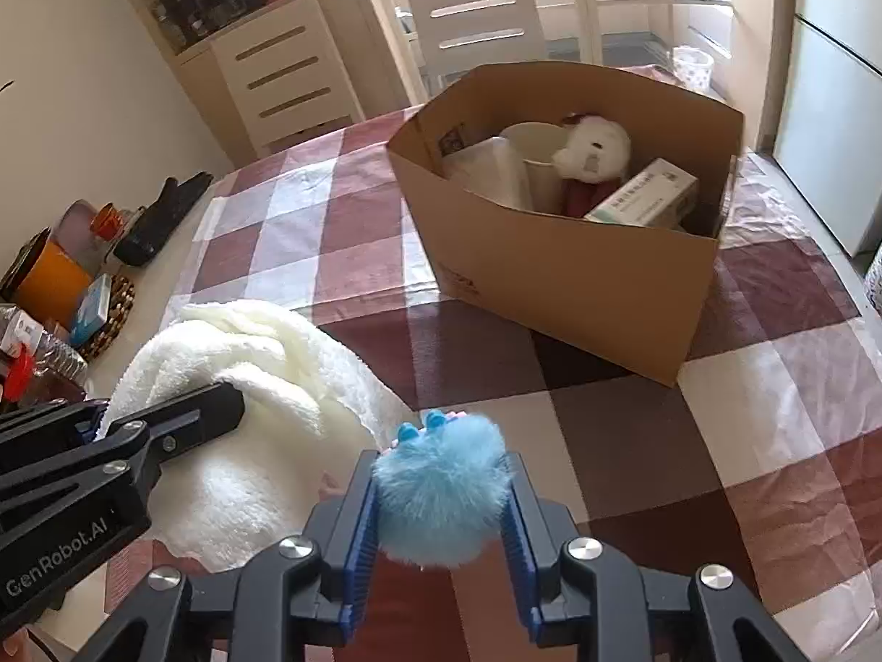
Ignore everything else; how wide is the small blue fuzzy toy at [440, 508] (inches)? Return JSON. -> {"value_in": 1.3}
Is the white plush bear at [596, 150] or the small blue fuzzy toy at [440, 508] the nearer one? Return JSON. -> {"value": "small blue fuzzy toy"}
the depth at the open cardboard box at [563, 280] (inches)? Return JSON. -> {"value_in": 11.0}
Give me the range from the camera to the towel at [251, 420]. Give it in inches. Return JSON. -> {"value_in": 6.1}
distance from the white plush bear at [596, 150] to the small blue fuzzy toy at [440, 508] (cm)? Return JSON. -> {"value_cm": 30.0}
